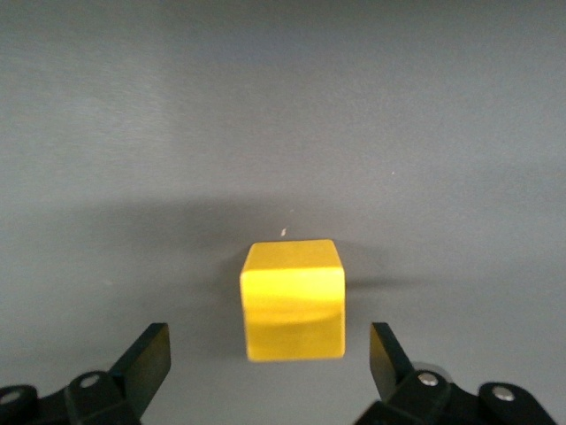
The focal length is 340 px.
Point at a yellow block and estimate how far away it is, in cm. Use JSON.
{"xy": [292, 281], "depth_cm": 15.8}
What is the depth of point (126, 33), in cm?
18.6
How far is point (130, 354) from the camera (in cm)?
12.5
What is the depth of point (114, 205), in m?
0.204
